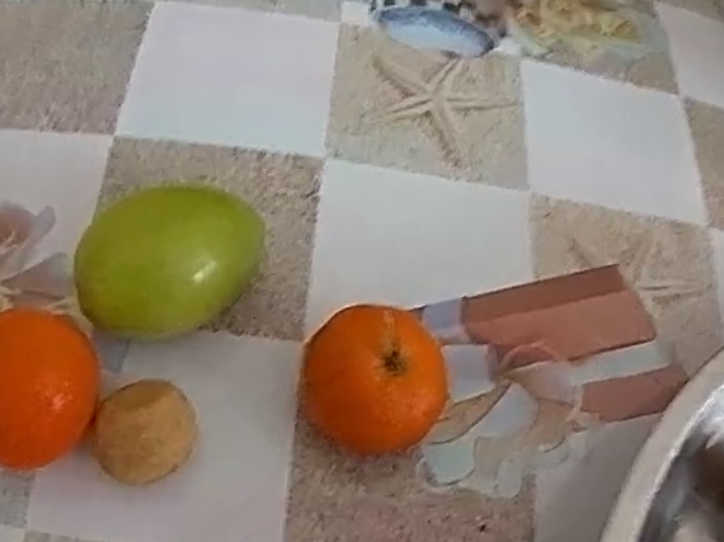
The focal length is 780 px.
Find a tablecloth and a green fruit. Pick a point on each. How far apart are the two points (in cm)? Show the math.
Tablecloth: at (202, 84), depth ≈ 24.1 cm
Green fruit: at (167, 259), depth ≈ 18.4 cm
Difference across the image ≈ 6.7 cm
Depth difference = 24.1 − 18.4 = 5.7 cm
Straight-line distance = √(difference across the image² + depth difference²) = √(6.7² + 5.7²) = 8.8 cm
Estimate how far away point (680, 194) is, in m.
0.251
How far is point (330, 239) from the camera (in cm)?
22.7
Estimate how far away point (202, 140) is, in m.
0.234
